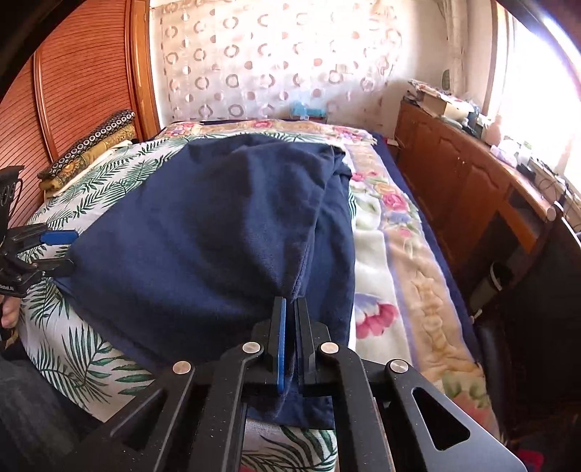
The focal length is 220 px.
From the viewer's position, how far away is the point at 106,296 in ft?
0.437

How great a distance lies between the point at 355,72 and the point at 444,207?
139.8 centimetres

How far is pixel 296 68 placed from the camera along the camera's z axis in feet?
5.005

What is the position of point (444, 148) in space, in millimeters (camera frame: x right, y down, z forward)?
(1006, -640, 1091)

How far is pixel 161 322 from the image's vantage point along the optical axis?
12.9cm

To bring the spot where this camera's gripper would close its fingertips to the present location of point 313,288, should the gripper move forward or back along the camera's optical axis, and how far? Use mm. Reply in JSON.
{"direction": "forward", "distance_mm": 36}

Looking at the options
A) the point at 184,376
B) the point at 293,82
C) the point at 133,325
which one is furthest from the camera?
the point at 293,82

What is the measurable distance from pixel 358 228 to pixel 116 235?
0.572m

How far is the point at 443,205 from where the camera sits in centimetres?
115.6

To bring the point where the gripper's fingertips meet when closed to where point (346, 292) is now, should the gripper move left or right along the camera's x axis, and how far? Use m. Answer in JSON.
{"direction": "right", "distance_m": 0.043}

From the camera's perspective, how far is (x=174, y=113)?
183.2 centimetres

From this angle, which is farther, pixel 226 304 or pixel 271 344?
pixel 226 304

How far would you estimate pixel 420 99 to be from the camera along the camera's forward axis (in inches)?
51.17

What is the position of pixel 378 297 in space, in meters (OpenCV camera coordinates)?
(0.197, 0.111, 0.458)

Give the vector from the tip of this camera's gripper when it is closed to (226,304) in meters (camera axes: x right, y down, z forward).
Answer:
(-0.042, 0.001, 0.010)

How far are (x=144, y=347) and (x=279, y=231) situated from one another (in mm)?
138

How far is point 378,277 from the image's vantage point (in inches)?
19.46

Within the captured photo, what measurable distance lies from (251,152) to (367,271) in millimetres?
381

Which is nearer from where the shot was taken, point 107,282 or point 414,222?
point 107,282

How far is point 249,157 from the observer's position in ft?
0.805

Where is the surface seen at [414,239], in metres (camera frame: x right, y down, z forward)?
(0.374, -0.022, 0.592)

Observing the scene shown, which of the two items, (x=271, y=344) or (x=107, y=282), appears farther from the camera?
(x=107, y=282)

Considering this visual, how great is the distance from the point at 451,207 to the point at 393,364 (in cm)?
140.1

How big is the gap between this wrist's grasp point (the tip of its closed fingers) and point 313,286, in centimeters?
4.2

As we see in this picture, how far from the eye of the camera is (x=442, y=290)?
0.462 metres

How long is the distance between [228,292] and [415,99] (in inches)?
83.23

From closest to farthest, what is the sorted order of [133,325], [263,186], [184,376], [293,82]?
[184,376] → [133,325] → [263,186] → [293,82]
